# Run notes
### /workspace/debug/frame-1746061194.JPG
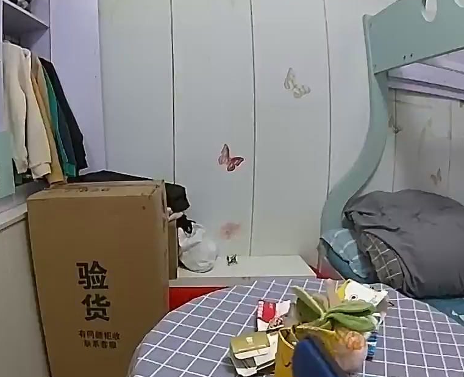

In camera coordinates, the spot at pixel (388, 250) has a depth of 1.38 metres.
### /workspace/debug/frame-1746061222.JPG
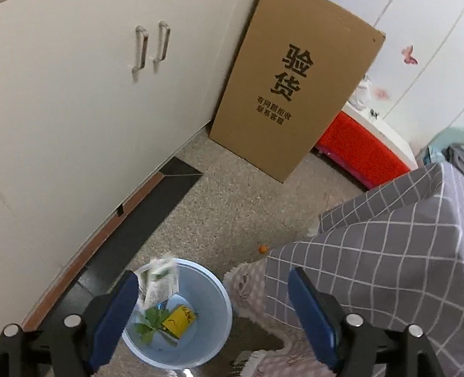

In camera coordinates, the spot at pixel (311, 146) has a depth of 0.96 metres.
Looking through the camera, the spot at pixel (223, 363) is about 0.59 metres away.
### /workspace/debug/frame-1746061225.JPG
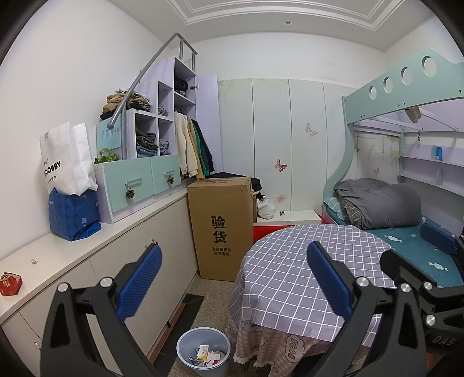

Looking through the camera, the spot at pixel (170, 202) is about 1.07 metres away.
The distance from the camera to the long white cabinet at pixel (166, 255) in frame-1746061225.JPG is 1.00 metres.
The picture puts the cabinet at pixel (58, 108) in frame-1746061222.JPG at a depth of 0.29 metres.
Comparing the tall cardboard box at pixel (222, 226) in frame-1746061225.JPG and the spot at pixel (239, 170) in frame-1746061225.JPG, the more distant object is the spot at pixel (239, 170) in frame-1746061225.JPG.
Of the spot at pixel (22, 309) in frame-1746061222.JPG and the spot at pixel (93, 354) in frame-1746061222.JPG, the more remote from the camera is the spot at pixel (22, 309) in frame-1746061222.JPG.
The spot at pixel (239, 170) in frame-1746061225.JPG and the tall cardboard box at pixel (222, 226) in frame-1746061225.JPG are 0.79 metres apart.
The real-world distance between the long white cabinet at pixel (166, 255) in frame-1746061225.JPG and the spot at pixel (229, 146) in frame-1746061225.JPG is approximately 1.28 metres.
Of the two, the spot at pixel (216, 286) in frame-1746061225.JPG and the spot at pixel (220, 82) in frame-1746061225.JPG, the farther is the spot at pixel (220, 82) in frame-1746061225.JPG.
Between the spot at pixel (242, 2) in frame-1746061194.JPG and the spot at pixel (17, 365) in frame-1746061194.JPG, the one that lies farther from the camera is the spot at pixel (242, 2) in frame-1746061194.JPG.
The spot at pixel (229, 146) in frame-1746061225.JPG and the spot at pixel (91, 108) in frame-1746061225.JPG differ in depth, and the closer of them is the spot at pixel (91, 108) in frame-1746061225.JPG.
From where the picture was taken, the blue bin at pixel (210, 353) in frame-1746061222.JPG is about 0.39 metres away.
